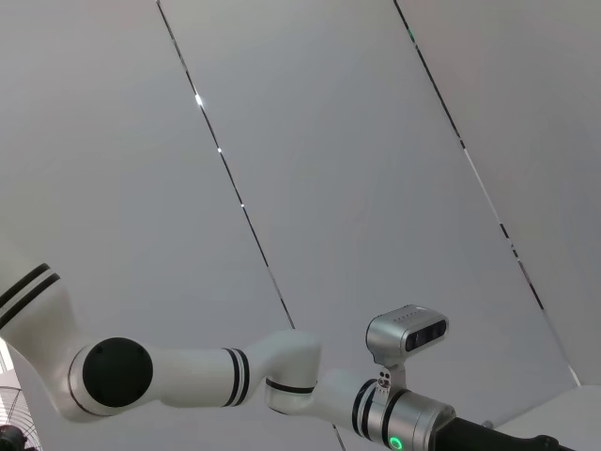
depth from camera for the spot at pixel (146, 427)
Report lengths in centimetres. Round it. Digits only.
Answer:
87
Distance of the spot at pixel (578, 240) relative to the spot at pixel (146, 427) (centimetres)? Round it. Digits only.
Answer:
69
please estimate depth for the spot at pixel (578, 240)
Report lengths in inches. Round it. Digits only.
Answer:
32
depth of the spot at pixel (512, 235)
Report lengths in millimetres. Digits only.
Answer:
959
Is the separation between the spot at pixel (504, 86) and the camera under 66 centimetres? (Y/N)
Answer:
N
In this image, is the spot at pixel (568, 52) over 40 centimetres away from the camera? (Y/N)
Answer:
Y
